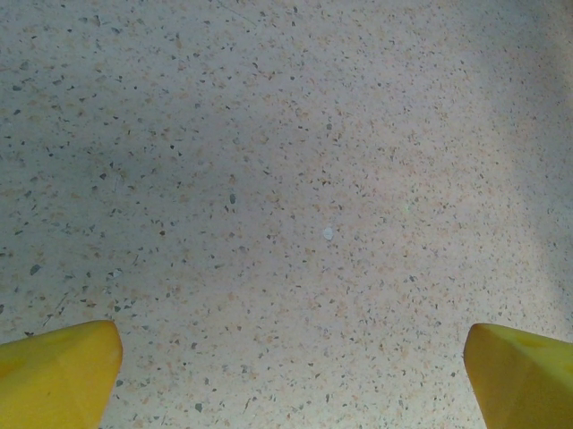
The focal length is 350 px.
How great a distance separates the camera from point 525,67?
14.10 inches

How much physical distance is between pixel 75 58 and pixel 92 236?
8.8 centimetres

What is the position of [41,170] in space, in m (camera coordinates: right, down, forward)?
(-0.109, -0.020, 0.154)

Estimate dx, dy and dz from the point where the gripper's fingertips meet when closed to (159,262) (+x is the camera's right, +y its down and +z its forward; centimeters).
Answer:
(-6.3, -1.1, 7.6)

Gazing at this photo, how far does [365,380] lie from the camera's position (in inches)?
8.24

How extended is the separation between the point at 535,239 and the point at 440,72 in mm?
174

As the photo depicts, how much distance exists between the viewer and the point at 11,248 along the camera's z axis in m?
0.144

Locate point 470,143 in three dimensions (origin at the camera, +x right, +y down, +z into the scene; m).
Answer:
(0.157, -0.060, 0.294)

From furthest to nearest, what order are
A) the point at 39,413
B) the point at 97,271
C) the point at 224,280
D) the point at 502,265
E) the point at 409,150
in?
1. the point at 502,265
2. the point at 409,150
3. the point at 224,280
4. the point at 97,271
5. the point at 39,413

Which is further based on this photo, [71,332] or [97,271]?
[97,271]

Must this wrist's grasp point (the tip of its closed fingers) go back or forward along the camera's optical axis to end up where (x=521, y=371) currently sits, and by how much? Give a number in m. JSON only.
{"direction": "back", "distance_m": 0.021}

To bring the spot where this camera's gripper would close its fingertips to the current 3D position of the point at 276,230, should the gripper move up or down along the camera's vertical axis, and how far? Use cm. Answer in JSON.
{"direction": "up", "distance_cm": 2.5}

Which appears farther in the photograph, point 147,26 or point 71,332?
point 147,26

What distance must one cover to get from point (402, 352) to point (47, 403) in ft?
0.674

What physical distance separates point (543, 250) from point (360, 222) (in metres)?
0.209

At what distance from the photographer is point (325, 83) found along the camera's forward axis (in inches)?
9.23

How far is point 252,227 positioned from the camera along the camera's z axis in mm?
194

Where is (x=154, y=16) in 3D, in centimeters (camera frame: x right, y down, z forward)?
(-7.2, -10.8, 18.9)

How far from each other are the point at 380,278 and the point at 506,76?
26.1cm

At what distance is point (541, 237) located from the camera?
318 mm

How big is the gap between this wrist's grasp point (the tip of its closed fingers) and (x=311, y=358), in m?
0.114

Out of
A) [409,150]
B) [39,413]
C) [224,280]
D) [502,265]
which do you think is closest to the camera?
[39,413]

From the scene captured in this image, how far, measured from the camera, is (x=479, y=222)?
0.282 meters

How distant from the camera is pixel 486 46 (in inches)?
13.06

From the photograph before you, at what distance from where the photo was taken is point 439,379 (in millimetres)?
235

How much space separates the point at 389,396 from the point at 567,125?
1.181 ft

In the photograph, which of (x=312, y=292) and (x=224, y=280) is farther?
(x=312, y=292)
